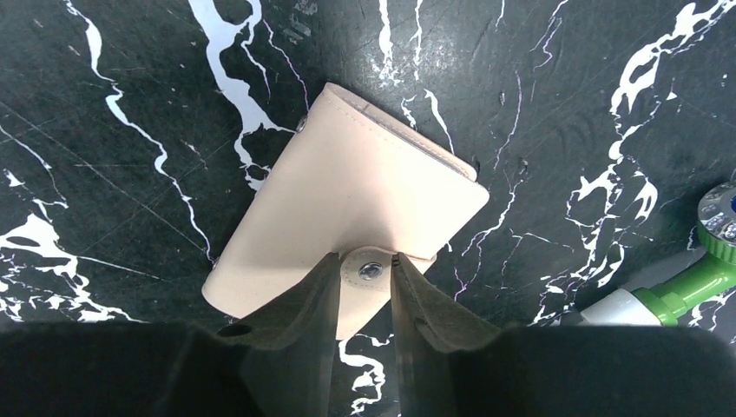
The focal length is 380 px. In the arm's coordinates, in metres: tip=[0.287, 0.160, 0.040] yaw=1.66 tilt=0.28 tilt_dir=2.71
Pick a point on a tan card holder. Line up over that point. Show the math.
Tan card holder: at (369, 195)
Going straight down, the gripper lands at: (363, 257)
Error right in the picture ≈ 0.003 m
Error up in the picture ≈ 0.027 m
Picture right, in the arm's axes = (cos(yaw), sin(yaw)) = (cos(1.66), sin(1.66)) = (-0.089, 0.996)
Picture up, in the arm's axes = (-sin(yaw), cos(yaw)) = (-0.996, -0.089)
Move = error right × picture right + error up × picture up = 0.003 × (-0.089, 0.996) + 0.027 × (-0.996, -0.089) = (-0.027, 0.001) m
New position = tip + move = (0.287, 0.160) + (-0.027, 0.001) = (0.260, 0.161) m
Distance to move = √((-0.027)² + 0.001²) = 0.027 m
Already lined up (within 0.02 m)? 0.027 ≥ 0.02, so no
